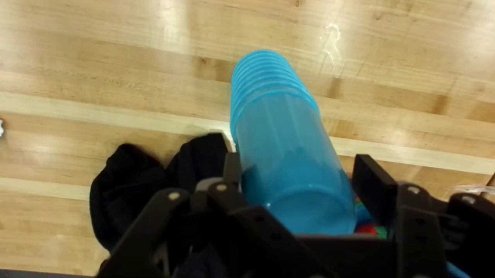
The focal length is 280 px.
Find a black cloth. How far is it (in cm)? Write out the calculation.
Pixel: (133, 177)
Opposite edges: (90, 215), (210, 133)
Size in pixels = sqrt((210 - 90)^2 + (215 - 133)^2) = 145 px
Real size ≈ 16.6 cm
Depth = focal length * real size / size in pixels = 280 * 16.6 / 145 = 32.1 cm
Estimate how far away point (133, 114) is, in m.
0.356
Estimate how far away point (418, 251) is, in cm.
7.9
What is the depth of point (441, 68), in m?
0.338
